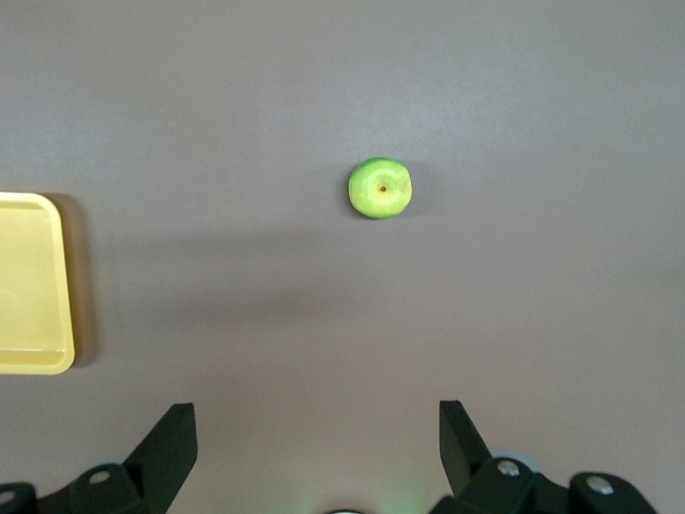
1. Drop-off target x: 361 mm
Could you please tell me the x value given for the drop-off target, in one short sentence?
The drop-off target's x value is 361 mm.
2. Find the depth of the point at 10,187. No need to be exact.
57 cm
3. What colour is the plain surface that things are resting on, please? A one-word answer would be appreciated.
Grey
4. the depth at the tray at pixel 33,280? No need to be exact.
60 cm
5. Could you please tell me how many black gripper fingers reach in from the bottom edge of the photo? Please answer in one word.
Two
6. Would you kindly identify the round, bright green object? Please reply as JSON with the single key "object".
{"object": "apple"}
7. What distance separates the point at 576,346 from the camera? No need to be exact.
62 cm
